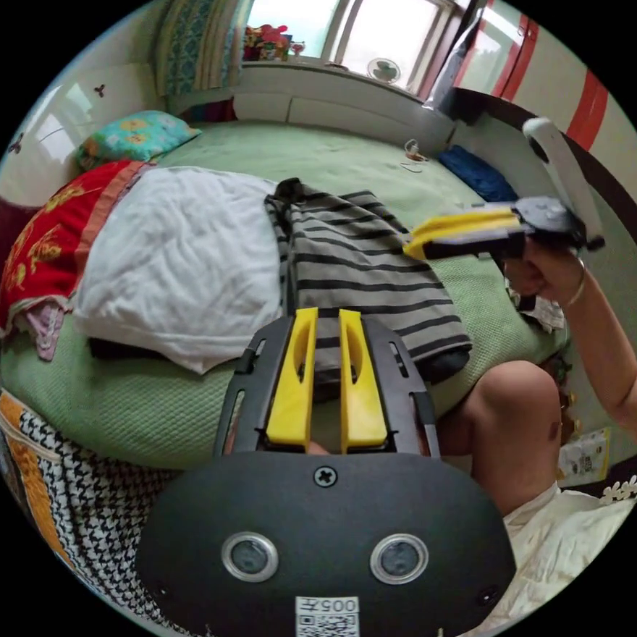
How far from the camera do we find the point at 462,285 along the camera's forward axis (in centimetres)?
44.8

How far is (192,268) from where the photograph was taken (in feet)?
0.882

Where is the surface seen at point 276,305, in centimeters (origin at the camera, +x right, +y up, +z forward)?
(-6.4, 1.9, 30.4)

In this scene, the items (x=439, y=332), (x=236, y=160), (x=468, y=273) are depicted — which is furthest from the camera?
(x=236, y=160)

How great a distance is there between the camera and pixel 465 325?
37.3cm

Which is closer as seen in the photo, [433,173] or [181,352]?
[181,352]

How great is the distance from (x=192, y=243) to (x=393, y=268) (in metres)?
0.354

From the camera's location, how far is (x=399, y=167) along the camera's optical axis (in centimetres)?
90.0

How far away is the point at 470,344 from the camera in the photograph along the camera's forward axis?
0.290 metres

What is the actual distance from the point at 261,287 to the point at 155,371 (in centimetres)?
21.1

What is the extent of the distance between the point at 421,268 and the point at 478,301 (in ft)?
0.730

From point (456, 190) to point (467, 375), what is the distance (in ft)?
3.994

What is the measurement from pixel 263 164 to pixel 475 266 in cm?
79.0

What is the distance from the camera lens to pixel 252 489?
1.68 inches

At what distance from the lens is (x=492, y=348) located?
360mm

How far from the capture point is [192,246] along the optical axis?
280 mm

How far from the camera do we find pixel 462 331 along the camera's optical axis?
0.304m

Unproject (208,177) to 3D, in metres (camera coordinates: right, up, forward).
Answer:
(-0.258, 0.323, 0.365)

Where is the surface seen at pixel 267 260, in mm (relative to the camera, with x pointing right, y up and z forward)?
(-88, 98, 334)

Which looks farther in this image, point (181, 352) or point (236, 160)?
point (236, 160)

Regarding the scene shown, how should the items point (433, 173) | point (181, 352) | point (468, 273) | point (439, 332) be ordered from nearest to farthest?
point (181, 352) → point (439, 332) → point (468, 273) → point (433, 173)

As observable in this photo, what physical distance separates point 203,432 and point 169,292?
0.663ft
